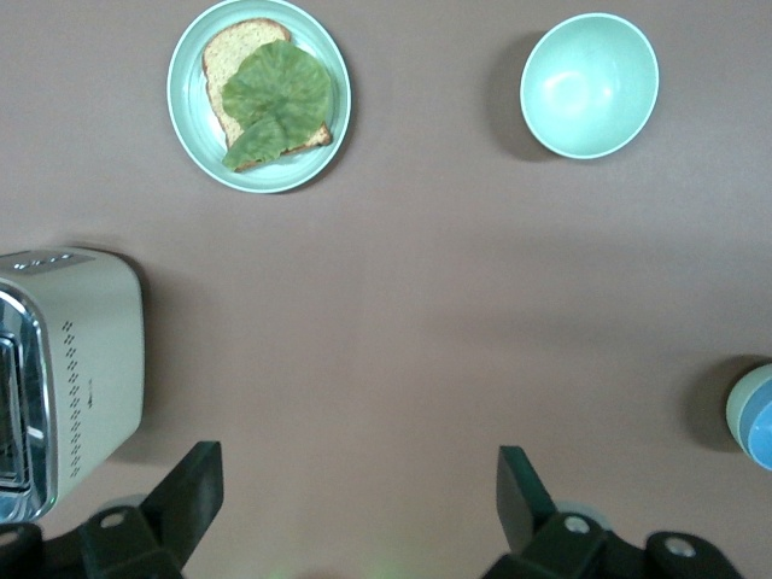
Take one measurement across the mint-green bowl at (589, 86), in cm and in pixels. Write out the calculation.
True size ≈ 13.5 cm
Edges: (520, 86), (658, 86)
Size in the image = 658 - 520 = 138 px
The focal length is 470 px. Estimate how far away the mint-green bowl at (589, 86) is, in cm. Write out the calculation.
Depth = focal length × true size / size in the image = 470 × 13.5 / 138 = 46.0 cm
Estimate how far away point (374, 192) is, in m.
0.543
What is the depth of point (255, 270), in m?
0.570
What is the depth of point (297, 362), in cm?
59.6
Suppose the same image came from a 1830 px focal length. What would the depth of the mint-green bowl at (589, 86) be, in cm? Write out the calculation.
Depth = focal length × true size / size in the image = 1830 × 13.5 / 138 = 179.0 cm
